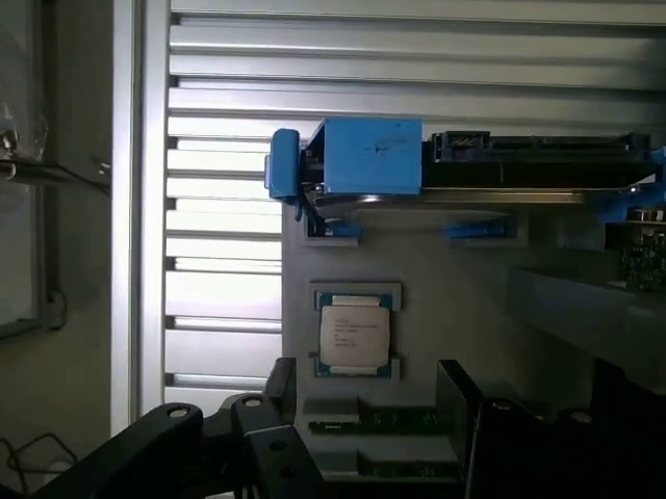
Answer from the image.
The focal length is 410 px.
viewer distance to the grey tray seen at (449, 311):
10.3 in
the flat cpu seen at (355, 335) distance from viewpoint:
9.9 in
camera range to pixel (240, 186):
10.6 in
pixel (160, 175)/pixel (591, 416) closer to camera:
Pixel (591, 416)
